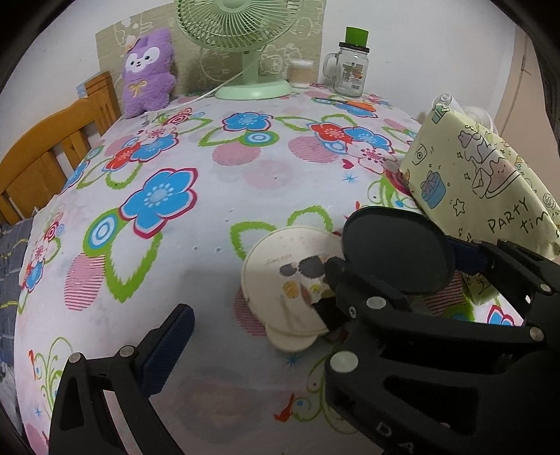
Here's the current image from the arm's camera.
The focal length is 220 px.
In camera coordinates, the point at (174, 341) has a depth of 8.4 cm.
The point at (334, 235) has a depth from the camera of 14.6 cm.
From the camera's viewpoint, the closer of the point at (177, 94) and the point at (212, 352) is the point at (212, 352).
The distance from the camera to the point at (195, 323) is 11.4 cm.
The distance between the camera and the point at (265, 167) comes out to 20.2 cm.
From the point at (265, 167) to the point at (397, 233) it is 14.0 cm.
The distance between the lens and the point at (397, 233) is 11.4 cm.
